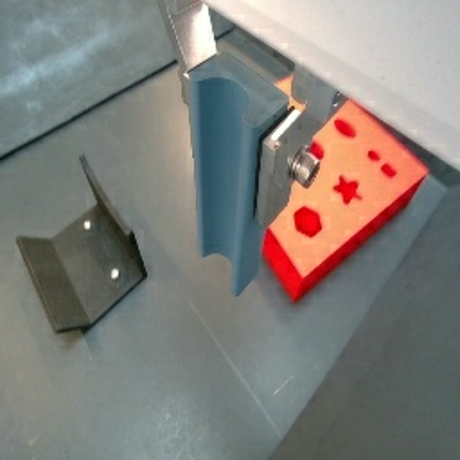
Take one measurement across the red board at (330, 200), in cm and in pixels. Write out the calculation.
True span ~ 23.5 cm
Edges: (271, 264), (392, 136)
Span in pixels = sqrt((392 - 271)**2 + (264 - 136)**2) = 176 px
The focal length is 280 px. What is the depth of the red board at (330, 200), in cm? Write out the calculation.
Distance = focal length * true span / span in pixels = 280 * 23.5 / 176 = 37.4 cm
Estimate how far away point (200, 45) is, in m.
0.12
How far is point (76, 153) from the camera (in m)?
0.46
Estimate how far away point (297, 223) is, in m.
0.34
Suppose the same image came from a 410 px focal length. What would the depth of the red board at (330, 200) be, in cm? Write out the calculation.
Distance = focal length * true span / span in pixels = 410 * 23.5 / 176 = 54.7 cm
